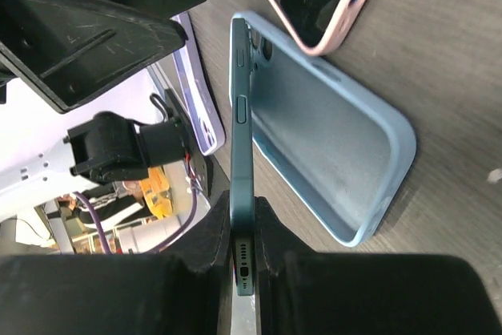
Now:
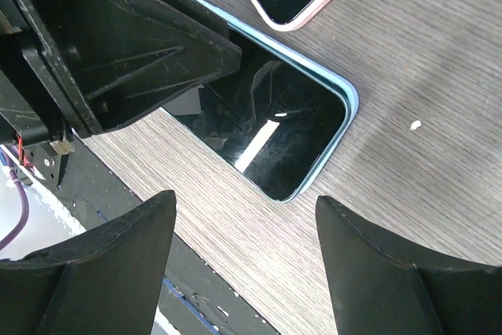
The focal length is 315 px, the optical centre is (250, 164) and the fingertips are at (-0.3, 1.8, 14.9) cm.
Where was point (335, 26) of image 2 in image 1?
[374, 38]
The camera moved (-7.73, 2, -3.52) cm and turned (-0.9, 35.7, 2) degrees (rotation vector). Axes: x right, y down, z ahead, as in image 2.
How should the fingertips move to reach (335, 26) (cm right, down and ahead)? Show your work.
In image 1: (374, 38)
Lens distortion: small
Corrected for the turn = (374, 38) rotated by (0.9, -35.7, -2) degrees = (166, 36)
Parallax in x = 166 - 335 = -169 px
Pixels from centre = 166 - 250 = -84 px
Depth = (focal length * move right - pixels from centre * move ahead) / parallax = (315 * (-7.73) - (-84) * (-3.52)) / (-169) = (-2434.95 - 295.68) / (-169) = -2730.63 / (-169) = 16.2 cm
Right of the camera = (x - centre x) * depth / focal length = (335 - 250) * 16.2 / 315 = 4.4 cm
Down from the camera = (y - centre y) * depth / focal length = (26 - 164) * 16.2 / 315 = -7.1 cm
Offset = (right, down, depth) - fingertips = (4.4, -7.1, 16.2) - (-0.3, 1.8, 14.9) = (4.7, -8.9, 1.3) cm
Between the fingers? no
